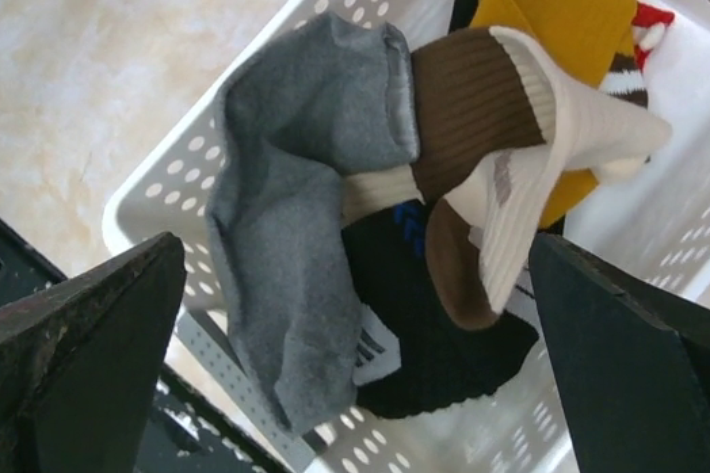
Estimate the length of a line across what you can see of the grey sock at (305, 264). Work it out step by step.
True span ~ 18.3 cm
Edges: (291, 431), (327, 14)
Apparent span = sqrt((327 - 291)**2 + (431 - 14)**2) = 419 px
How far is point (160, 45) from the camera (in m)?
0.381
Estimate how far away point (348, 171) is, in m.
0.302
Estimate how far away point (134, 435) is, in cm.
11.7
